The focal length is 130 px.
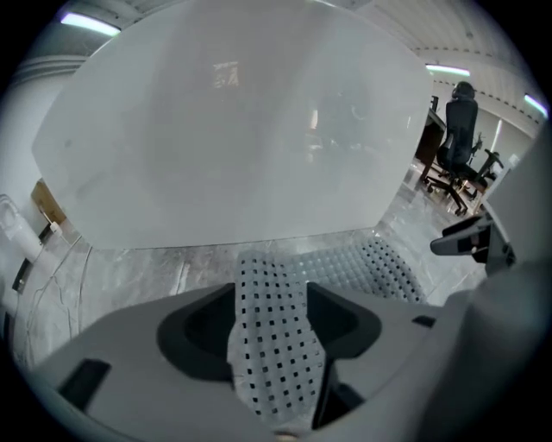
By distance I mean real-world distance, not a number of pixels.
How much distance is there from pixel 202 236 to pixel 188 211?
3.54 inches

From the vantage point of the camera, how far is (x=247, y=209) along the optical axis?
13.07 inches

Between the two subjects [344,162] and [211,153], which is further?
[344,162]

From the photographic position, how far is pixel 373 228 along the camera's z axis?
1.474 ft

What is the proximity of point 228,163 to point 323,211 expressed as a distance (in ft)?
0.930

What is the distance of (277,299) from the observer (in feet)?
0.641

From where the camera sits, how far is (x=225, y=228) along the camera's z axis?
359 mm

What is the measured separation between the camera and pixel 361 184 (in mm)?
332

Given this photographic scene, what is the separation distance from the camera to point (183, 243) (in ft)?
1.216

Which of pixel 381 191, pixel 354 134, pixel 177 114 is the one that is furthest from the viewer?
pixel 381 191

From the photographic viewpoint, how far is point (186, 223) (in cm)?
32.7

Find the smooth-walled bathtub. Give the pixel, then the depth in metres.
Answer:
[234,130], 0.211 metres

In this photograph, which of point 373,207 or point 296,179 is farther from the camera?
point 373,207

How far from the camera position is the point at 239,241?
39.7 centimetres

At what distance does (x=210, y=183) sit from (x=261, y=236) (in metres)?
0.210

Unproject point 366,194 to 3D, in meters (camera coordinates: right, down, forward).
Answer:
(0.295, -0.084, 0.360)

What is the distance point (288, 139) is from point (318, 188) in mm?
146

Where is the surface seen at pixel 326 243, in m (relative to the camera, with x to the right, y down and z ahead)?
(0.169, 0.071, 0.402)
